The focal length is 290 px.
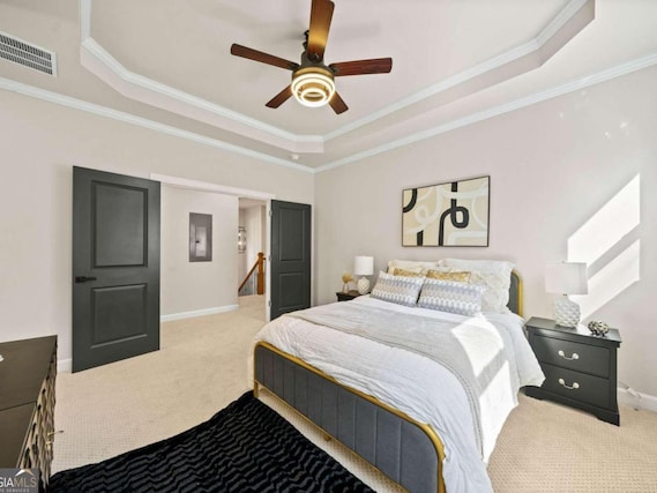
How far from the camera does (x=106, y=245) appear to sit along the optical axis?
3246 millimetres

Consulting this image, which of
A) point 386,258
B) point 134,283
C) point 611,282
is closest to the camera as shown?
point 611,282

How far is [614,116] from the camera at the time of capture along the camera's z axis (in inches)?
97.1

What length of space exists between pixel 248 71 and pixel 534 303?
3.62 m

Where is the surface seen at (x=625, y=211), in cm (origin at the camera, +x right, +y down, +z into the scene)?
(250, -29, 241)

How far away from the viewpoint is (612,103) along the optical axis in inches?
97.4

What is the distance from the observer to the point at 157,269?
365 cm

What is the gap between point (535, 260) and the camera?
287 cm

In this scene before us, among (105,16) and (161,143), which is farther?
(161,143)

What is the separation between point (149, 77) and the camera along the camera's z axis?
306cm

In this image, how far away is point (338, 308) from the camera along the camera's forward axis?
2.77 metres

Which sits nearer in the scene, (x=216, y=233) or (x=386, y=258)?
(x=386, y=258)

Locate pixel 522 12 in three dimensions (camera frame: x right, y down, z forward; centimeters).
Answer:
(143, -172, 212)

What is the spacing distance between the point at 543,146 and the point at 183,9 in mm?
3340

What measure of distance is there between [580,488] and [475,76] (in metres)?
3.25

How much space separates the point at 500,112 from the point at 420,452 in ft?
10.8

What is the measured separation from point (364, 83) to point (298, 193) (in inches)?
98.9

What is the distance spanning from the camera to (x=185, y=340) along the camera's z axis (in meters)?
4.11

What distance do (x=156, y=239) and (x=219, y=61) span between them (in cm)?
216

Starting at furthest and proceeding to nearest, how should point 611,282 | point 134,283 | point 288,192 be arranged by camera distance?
point 288,192, point 134,283, point 611,282

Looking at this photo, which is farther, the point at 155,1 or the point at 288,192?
the point at 288,192

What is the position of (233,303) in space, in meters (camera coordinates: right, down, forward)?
(-1.98, 1.19, 6.18)

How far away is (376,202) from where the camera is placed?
4366mm
